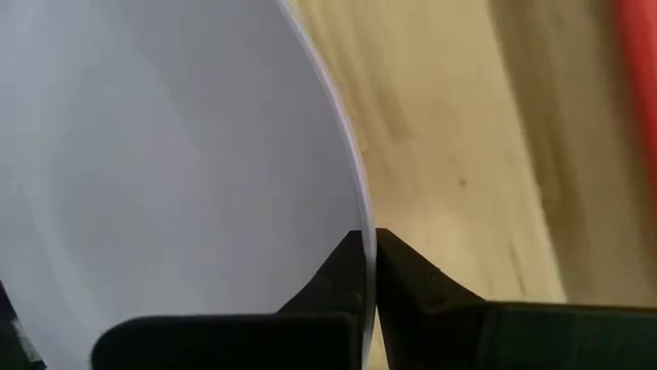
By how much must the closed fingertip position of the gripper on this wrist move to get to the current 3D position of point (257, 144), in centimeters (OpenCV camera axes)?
(-3.9, -3.3, 1.2)

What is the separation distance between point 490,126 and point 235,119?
111mm

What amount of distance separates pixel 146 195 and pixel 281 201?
74 millimetres

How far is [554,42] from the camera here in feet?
0.453

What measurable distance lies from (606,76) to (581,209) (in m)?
0.057

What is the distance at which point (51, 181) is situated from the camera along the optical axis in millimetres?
164

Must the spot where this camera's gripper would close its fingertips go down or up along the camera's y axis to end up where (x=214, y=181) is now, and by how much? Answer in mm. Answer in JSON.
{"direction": "up", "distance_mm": 20}

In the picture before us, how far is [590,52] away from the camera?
136 millimetres

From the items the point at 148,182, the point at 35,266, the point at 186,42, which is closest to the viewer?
the point at 186,42

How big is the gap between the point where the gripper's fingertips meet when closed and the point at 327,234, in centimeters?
1.3

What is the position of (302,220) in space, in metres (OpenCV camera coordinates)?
(-0.012, 0.012, 0.116)

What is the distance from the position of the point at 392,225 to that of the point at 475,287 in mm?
51

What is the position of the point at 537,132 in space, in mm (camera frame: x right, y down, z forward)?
(89, -23, 146)

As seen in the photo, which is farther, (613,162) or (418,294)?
(613,162)

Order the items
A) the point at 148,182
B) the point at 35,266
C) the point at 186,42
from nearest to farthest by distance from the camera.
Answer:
the point at 186,42 < the point at 148,182 < the point at 35,266

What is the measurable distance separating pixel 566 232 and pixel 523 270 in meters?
0.026

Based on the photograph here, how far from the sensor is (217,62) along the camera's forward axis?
4.77 inches

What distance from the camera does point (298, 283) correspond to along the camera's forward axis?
121 millimetres

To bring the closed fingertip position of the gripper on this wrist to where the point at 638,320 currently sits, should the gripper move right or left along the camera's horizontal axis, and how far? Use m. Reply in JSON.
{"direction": "right", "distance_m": 0.021}

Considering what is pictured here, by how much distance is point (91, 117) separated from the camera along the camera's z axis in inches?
5.94

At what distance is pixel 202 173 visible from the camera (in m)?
0.135

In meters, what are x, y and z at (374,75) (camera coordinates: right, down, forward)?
(0.018, -0.052, 0.157)

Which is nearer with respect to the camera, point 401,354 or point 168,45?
point 401,354

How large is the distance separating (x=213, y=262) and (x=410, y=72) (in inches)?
4.77

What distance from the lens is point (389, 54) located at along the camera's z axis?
6.05 inches

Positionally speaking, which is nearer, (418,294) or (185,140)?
(418,294)

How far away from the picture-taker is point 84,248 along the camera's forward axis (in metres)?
0.166
